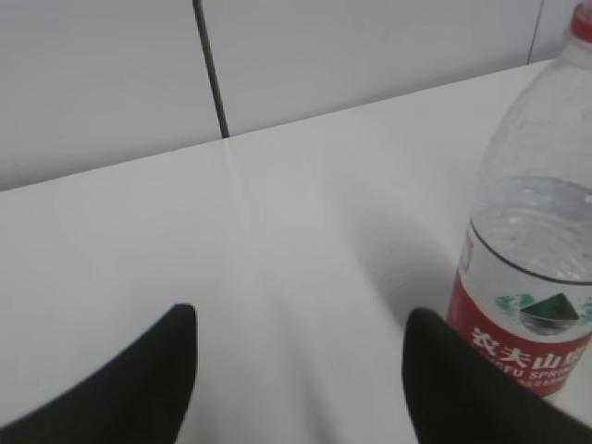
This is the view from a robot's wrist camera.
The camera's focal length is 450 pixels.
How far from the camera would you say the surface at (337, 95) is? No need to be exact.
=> roughly 21 inches
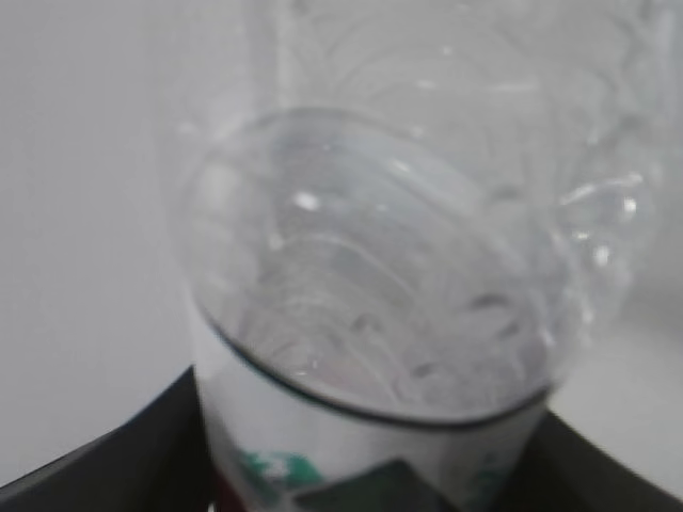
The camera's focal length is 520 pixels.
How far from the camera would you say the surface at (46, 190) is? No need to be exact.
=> roughly 12 inches
